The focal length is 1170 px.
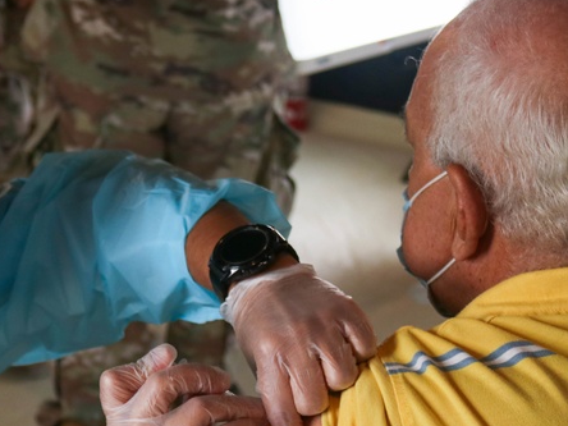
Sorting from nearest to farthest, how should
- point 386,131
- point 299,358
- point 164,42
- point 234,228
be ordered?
point 299,358
point 234,228
point 164,42
point 386,131

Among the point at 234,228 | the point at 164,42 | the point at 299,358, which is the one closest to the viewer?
the point at 299,358

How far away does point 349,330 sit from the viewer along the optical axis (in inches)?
46.3

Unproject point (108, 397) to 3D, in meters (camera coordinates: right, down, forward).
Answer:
(-0.17, 0.18, 1.13)

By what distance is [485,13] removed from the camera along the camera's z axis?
45.2 inches

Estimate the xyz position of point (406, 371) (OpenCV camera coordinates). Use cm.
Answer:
(11, 14, 106)

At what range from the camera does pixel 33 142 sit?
9.28 ft

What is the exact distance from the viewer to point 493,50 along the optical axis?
3.68ft

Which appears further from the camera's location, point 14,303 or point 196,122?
point 196,122

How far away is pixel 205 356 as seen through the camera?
9.84ft

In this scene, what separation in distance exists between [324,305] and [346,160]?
4.03 metres

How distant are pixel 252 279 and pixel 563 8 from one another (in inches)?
18.2

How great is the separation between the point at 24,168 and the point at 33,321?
1697 millimetres

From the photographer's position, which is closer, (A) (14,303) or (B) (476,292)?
(B) (476,292)

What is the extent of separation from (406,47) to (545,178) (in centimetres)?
279

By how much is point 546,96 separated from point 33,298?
32.9 inches

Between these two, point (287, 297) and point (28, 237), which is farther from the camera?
point (28, 237)

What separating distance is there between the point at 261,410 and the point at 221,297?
1.05 feet

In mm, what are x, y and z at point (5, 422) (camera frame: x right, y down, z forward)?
(-764, 578, 3150)

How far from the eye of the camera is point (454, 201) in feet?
3.80

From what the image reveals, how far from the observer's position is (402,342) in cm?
112

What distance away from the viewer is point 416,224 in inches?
48.7

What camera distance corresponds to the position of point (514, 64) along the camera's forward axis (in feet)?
3.63
